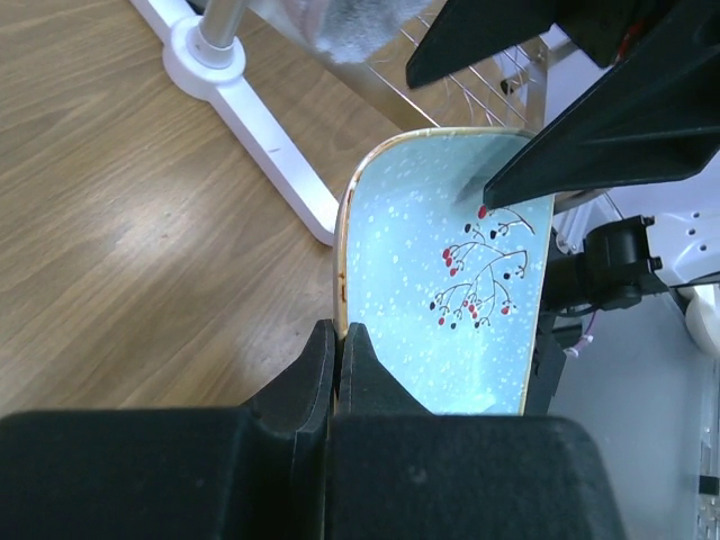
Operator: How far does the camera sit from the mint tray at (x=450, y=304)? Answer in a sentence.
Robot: The mint tray at (x=450, y=304) has a depth from the camera of 0.205 meters.
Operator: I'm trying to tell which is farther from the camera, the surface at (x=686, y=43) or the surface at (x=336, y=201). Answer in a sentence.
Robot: Of the surface at (x=686, y=43) and the surface at (x=336, y=201), the more remote from the camera is the surface at (x=336, y=201).
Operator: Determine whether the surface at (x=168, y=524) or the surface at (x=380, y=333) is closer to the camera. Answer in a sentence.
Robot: The surface at (x=168, y=524) and the surface at (x=380, y=333) differ in depth, and the closer of them is the surface at (x=168, y=524).
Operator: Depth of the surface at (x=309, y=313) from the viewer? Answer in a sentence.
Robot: From where the picture was taken, the surface at (x=309, y=313) is about 0.364 meters away.
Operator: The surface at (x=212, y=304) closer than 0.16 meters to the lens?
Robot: No
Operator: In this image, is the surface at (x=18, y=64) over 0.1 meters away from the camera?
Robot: Yes
